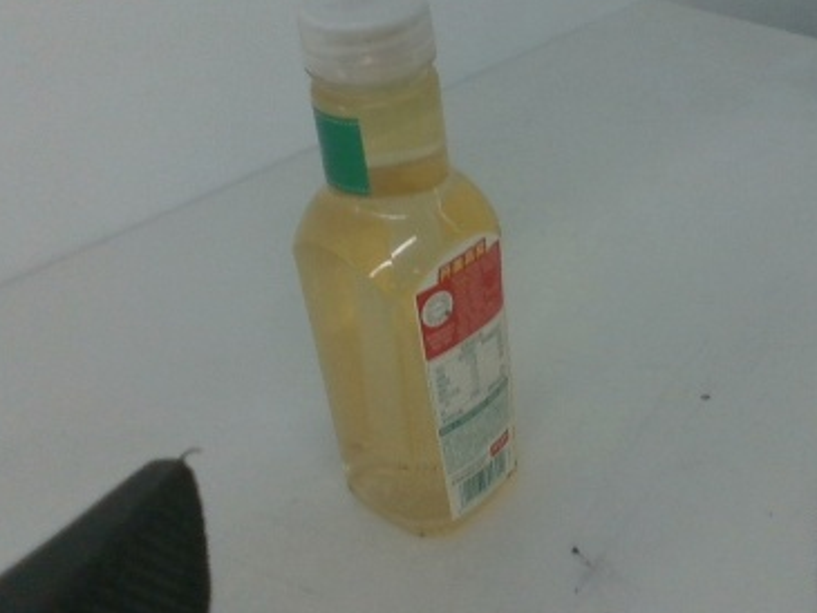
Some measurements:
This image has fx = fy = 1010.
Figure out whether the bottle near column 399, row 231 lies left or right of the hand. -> left
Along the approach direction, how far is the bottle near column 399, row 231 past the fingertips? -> 190 mm
